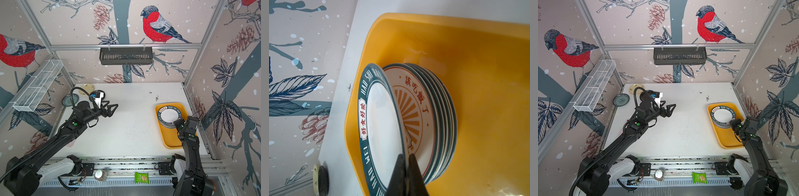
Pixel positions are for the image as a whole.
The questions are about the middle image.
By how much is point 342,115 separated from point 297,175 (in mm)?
646

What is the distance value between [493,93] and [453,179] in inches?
4.68

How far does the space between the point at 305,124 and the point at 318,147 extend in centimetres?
19.9

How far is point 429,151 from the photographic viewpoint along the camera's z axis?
4.74 inches

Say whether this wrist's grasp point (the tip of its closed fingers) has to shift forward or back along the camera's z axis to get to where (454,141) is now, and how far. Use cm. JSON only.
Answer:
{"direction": "forward", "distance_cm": 3.3}

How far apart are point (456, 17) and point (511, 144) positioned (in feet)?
0.428

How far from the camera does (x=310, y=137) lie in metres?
0.657

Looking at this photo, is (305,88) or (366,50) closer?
(366,50)

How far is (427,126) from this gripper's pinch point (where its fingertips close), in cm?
4.4

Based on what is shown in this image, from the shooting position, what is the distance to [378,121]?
0.181 metres

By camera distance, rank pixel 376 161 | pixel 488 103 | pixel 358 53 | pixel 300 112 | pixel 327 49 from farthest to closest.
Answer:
pixel 300 112, pixel 327 49, pixel 358 53, pixel 376 161, pixel 488 103

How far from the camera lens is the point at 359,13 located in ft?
1.294

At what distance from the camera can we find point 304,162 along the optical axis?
2.386 feet

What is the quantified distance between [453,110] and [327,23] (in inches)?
20.31

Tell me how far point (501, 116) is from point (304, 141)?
0.860 m

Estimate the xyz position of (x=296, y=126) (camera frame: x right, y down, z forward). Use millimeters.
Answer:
(-507, 130, 579)

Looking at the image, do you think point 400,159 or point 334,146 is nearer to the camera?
point 400,159

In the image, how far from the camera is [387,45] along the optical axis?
204mm

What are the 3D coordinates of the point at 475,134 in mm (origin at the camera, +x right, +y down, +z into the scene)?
(95, 43, 132)

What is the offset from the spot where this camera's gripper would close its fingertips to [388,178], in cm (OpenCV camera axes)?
(-2.0, 5.1, 5.3)

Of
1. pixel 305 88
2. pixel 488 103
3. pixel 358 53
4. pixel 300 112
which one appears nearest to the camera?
pixel 488 103

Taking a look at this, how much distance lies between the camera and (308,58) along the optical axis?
45.1cm

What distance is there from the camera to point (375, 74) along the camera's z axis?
5.78 inches

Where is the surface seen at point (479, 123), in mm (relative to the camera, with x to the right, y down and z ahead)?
(98, 29, 129)

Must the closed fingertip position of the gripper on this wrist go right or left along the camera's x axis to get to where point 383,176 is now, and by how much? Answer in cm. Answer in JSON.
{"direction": "left", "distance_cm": 2.8}

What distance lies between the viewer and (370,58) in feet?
0.685

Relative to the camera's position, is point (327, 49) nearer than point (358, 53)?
No
